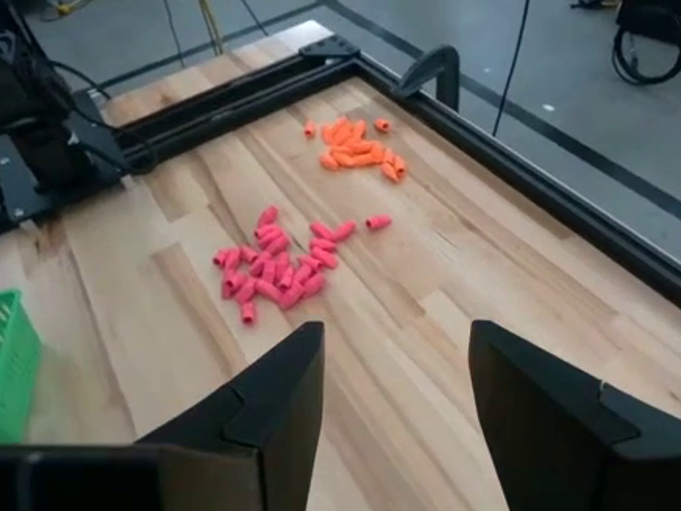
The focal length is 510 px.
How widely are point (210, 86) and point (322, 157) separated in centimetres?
22.6

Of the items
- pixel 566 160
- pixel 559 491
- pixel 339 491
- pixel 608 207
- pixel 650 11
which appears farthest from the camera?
pixel 650 11

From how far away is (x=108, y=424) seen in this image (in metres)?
0.376

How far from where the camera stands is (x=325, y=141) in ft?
1.852

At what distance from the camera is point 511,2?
8.464ft

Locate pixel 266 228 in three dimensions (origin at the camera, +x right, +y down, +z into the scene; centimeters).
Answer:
(-6.9, -2.5, 47.6)

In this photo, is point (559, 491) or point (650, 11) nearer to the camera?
point (559, 491)

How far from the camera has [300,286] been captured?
425 mm

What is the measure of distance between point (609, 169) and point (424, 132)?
1.384 metres

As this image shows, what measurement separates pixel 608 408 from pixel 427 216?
41.6cm

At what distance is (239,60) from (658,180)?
1487 millimetres

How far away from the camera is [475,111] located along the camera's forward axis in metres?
1.995

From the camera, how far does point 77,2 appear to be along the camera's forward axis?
10.337 feet

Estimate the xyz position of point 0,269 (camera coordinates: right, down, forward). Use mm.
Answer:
(-330, 14, 497)

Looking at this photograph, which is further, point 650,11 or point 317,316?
point 650,11

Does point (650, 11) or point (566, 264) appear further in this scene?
point (650, 11)

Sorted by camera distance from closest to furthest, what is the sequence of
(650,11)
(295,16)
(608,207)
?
1. (608,207)
2. (650,11)
3. (295,16)

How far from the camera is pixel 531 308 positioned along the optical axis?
0.396m

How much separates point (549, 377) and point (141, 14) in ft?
11.262

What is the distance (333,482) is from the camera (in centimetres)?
33.0

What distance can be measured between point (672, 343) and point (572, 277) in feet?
0.280

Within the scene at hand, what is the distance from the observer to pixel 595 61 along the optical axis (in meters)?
2.114

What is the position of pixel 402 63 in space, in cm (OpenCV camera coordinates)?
(28.5, -88.2, 230.6)
